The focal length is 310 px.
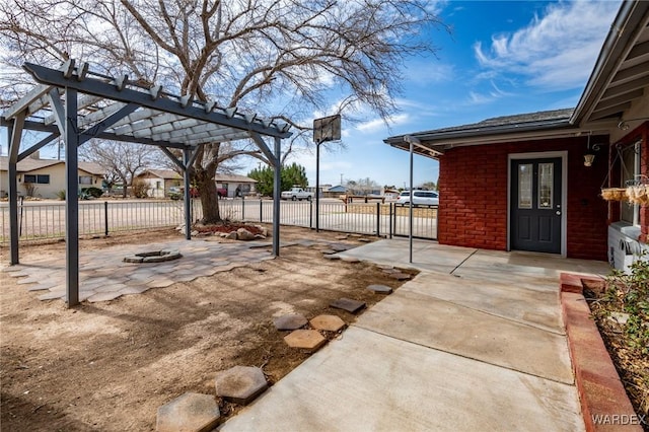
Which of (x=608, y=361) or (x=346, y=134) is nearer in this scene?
(x=608, y=361)

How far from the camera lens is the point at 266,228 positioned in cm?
1022

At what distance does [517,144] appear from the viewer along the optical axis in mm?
6465

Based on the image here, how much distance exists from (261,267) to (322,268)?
3.53ft

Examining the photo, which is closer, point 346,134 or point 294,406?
point 294,406

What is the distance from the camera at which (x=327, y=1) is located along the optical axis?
6656 mm

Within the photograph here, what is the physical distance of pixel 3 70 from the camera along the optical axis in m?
6.68

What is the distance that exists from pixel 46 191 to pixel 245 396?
37.7 m

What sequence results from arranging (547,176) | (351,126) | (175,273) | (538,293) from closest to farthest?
(538,293), (175,273), (547,176), (351,126)

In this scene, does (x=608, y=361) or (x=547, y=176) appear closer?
(x=608, y=361)

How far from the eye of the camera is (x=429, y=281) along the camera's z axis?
451 cm

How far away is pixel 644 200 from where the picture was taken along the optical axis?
8.29ft

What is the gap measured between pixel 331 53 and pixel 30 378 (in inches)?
307

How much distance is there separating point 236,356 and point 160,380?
540mm

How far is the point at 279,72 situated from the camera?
352 inches

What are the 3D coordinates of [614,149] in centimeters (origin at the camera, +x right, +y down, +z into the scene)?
(504, -116, 533)

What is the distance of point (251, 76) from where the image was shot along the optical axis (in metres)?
8.89

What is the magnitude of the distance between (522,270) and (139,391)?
5543 millimetres

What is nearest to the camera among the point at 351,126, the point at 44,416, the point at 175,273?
the point at 44,416

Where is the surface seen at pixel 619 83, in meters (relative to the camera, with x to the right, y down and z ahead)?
(3.06, -1.37, 3.18)

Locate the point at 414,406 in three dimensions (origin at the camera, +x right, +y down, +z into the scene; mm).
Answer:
(548, 1160, 1869)

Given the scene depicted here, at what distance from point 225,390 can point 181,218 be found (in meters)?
12.0

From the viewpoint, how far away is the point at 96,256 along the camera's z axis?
600 cm
